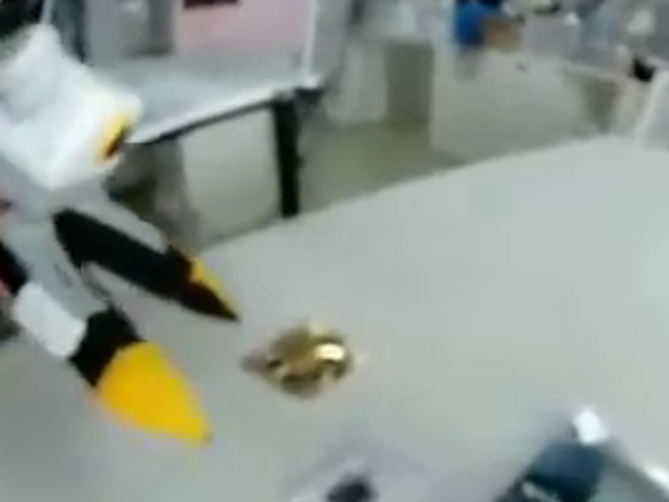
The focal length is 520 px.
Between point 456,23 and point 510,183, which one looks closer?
point 510,183

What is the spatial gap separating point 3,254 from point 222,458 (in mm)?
159

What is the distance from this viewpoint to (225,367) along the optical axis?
1.112 ft

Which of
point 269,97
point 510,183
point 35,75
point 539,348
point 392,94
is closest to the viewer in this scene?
point 35,75

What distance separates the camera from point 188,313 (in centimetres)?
40.3

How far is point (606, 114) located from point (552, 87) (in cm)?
29.2

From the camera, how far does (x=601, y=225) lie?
21.40 inches

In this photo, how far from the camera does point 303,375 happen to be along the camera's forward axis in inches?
12.82

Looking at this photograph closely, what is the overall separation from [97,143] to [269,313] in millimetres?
211

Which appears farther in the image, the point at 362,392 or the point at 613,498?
the point at 362,392

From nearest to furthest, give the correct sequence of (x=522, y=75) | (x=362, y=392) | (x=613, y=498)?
(x=613, y=498), (x=362, y=392), (x=522, y=75)

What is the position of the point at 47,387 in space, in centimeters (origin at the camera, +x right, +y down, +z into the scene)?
(-21.1, 8.7, 33.1)

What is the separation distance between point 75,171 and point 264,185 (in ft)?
5.415

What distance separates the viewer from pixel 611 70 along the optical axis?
2186 millimetres

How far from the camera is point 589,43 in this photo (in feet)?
8.784

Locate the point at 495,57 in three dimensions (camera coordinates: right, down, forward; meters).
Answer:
(0.778, -1.017, 2.460)

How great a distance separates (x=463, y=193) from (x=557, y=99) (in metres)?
2.066

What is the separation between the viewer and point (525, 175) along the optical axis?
0.690m

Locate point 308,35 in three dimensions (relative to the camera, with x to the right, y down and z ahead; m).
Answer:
(-0.033, -0.241, 0.547)

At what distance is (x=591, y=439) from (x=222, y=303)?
0.241m

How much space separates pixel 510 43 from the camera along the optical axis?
2.602 metres

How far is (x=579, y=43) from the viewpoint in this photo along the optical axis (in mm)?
2647

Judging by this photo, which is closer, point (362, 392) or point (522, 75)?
point (362, 392)
